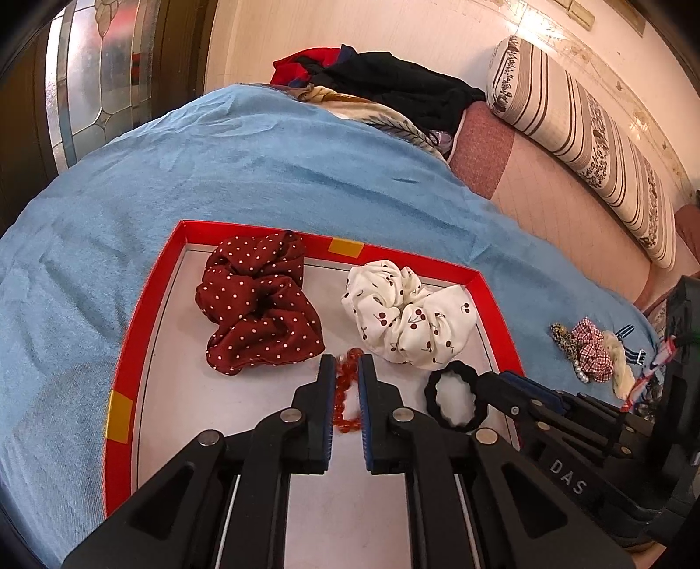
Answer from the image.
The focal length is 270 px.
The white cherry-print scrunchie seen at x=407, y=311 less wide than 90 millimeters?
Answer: Yes.
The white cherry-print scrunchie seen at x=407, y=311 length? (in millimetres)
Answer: 84 millimeters.
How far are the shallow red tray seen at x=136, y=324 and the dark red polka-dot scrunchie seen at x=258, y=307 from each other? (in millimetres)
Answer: 74 millimeters.
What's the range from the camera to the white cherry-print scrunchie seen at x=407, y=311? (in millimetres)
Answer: 156 millimeters.
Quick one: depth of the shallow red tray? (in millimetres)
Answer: 113 millimeters.
